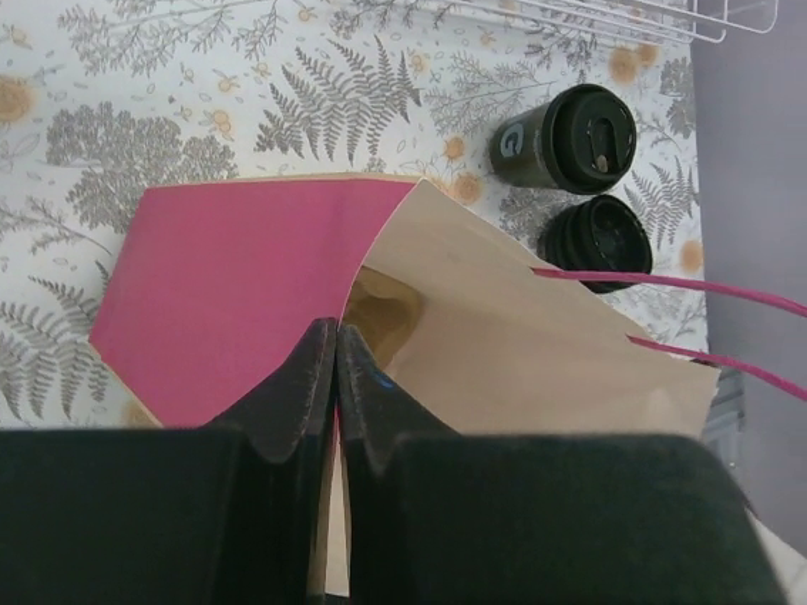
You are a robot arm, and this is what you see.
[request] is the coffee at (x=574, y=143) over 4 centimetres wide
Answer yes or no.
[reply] Yes.
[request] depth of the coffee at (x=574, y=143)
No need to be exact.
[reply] Around 42 centimetres.
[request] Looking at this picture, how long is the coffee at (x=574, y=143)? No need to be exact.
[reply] Around 11 centimetres.
